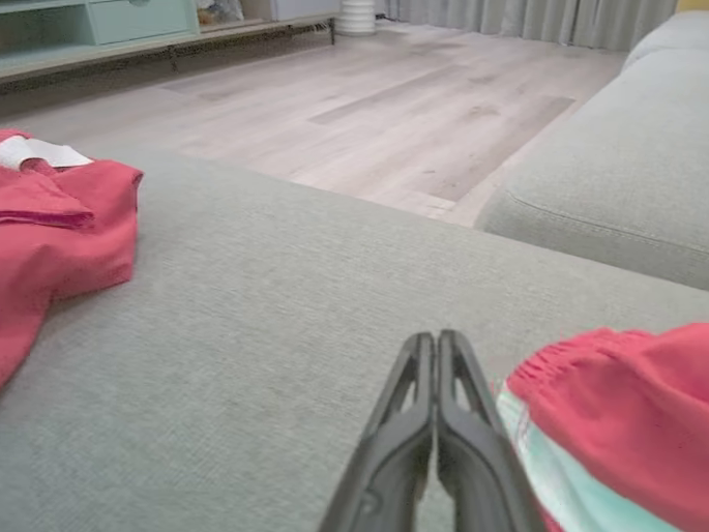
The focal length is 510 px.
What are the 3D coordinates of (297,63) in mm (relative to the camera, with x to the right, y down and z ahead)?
(-261, -960, 2570)

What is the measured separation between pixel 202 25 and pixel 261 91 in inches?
22.65

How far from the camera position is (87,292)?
319 millimetres

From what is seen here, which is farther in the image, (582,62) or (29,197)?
(582,62)

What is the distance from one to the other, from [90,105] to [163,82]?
0.35m

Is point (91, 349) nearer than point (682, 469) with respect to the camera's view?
No

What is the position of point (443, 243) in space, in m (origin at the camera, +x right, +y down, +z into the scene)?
(0.065, -0.016, 0.372)

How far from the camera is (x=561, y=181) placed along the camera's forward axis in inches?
21.10

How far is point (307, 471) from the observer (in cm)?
20.2

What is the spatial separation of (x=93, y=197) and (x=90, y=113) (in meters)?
1.80

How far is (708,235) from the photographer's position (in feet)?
1.46

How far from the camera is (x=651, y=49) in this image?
1393mm

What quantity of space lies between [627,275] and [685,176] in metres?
0.25

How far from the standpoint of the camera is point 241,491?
0.650ft

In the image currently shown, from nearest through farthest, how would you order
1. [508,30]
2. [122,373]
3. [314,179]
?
[122,373] → [314,179] → [508,30]

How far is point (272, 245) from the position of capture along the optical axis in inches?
14.38

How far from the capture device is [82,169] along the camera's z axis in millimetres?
355

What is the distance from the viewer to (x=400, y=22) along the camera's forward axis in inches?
146.36

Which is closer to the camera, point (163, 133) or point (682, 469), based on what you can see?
point (682, 469)

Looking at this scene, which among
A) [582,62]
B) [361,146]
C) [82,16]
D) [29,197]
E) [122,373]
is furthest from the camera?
[582,62]

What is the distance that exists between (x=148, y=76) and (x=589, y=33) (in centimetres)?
252.9

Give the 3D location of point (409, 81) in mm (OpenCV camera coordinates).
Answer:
(250, -824, 2337)
